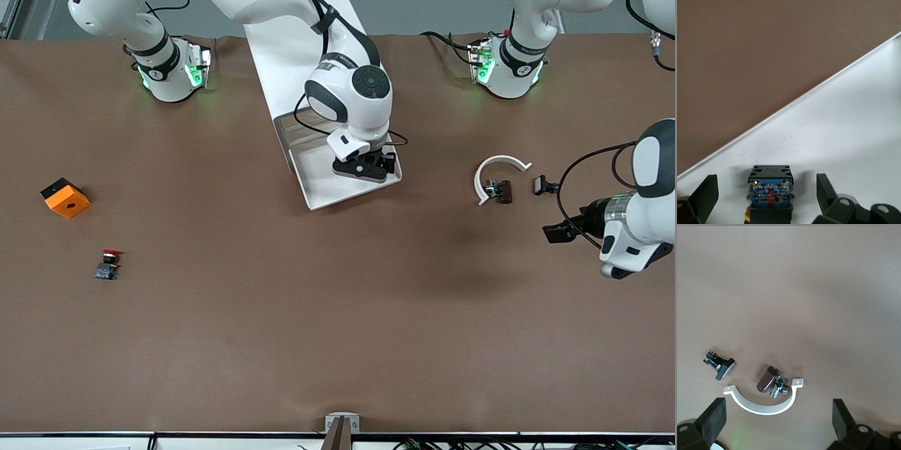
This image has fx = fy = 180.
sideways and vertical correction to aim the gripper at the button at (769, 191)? Right by 0.3cm, down by 0.0cm.
